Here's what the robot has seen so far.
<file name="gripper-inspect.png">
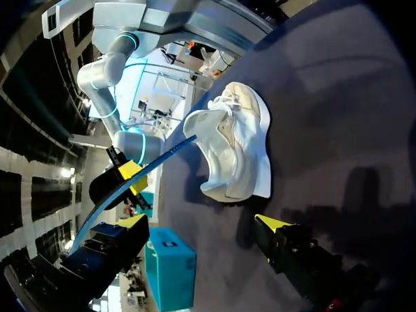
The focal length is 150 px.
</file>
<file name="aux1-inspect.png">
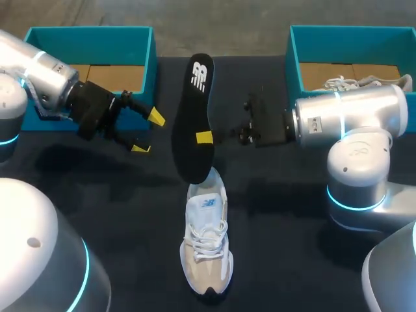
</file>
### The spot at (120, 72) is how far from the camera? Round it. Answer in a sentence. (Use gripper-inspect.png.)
It's about 0.42 m away.

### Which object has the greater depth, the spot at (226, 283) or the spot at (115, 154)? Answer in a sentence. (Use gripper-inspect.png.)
The farther one is the spot at (226, 283).

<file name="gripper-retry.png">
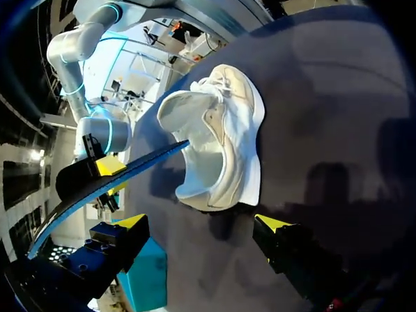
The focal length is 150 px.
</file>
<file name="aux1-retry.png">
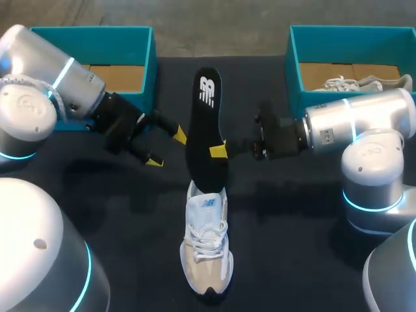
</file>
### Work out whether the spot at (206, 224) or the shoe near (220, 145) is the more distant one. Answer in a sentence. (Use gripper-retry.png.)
That would be the spot at (206, 224).

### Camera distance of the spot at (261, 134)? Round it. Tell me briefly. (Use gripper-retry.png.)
0.24 m or so.

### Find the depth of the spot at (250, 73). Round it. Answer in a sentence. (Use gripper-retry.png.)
It's 0.28 m away.

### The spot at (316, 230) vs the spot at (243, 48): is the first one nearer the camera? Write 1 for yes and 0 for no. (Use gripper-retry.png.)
1

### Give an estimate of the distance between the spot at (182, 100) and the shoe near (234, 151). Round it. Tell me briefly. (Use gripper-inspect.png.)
~3.31 m

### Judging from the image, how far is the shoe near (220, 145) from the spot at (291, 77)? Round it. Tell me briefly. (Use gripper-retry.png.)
Estimated: 0.19 m.

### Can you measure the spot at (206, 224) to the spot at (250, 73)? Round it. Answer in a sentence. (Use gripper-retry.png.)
It comes to 0.34 m.

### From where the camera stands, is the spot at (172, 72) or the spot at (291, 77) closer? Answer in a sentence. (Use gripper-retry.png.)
It's the spot at (291, 77).

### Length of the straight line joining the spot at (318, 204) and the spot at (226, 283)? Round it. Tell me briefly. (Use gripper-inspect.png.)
Best guess: 0.31 m.

